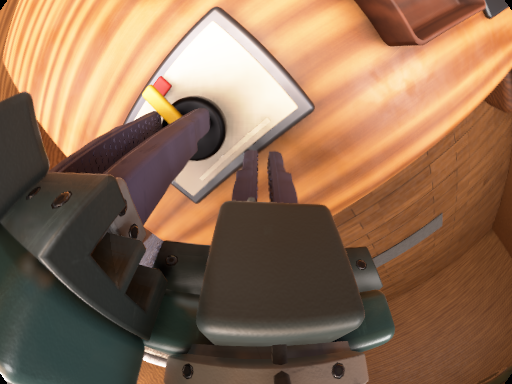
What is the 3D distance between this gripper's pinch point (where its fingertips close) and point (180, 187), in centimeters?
10.1

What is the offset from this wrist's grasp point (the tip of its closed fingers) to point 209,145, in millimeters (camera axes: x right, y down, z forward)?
(-42, -7, -26)

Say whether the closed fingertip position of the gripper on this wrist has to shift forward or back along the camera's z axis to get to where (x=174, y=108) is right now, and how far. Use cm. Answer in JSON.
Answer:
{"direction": "back", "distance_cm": 4.7}

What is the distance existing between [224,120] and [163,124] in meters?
0.05

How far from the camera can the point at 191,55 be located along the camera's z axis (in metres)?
0.12

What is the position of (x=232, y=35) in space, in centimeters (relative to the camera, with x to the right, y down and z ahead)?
(-1.9, -12.4, 11.3)

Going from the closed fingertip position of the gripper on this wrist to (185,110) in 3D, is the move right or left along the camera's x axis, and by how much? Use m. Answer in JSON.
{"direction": "left", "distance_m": 0.058}

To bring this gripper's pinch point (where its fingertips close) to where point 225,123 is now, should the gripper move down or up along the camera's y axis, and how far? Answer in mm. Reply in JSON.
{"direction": "up", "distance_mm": 22}

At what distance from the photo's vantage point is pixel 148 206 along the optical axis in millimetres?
56

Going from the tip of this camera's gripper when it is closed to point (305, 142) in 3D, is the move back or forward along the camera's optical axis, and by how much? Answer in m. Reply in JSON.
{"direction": "forward", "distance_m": 0.022}

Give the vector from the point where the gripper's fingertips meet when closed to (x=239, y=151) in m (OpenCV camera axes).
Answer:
(-0.021, -0.008, 0.004)

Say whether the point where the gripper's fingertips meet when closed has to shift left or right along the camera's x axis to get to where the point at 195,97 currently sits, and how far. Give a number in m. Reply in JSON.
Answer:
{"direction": "left", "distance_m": 0.050}

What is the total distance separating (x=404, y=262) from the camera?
1.61m

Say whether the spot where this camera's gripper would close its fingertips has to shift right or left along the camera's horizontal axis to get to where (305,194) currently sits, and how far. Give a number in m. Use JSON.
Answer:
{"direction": "right", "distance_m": 0.055}

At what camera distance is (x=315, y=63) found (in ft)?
0.46

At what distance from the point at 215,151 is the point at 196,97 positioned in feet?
0.15

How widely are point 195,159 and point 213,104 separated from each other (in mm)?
47

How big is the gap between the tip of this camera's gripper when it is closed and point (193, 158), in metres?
0.06

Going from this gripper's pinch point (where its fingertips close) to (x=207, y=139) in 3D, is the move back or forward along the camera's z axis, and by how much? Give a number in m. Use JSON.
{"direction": "back", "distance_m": 0.029}

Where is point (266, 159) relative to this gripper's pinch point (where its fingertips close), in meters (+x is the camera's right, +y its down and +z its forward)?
(0.005, -0.006, 0.036)
